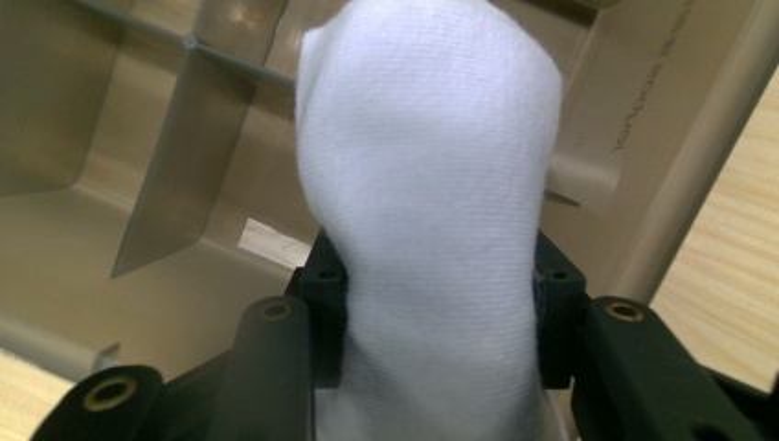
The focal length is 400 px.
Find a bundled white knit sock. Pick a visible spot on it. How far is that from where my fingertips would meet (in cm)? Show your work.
Where the fingertips would meet: pixel (420, 243), depth: about 11.2 cm
Bundled white knit sock: pixel (427, 184), depth: about 7.1 cm
Ahead = object depth - fingertip depth = 7.1 - 11.2 = -4.1 cm
Right of the fingertips: about -0.2 cm
Down from the fingertips: about -1.3 cm
Total distance = sqrt(ahead^2 + right^2 + down^2) = sqrt((-4.1)^2 + (-0.2)^2 + (-1.3)^2) = 4.3 cm
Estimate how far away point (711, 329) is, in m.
0.164
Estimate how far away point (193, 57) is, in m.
0.113
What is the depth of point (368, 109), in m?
0.071
